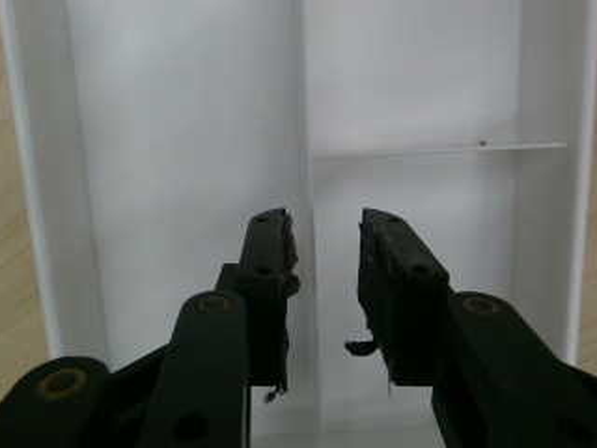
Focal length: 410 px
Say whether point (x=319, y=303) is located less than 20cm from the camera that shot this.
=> Yes
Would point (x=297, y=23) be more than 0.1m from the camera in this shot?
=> Yes
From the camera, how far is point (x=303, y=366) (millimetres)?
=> 152mm
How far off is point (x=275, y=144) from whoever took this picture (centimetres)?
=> 13.8cm
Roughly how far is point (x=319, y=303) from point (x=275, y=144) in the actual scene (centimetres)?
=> 5.9cm
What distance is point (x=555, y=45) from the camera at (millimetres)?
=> 127mm
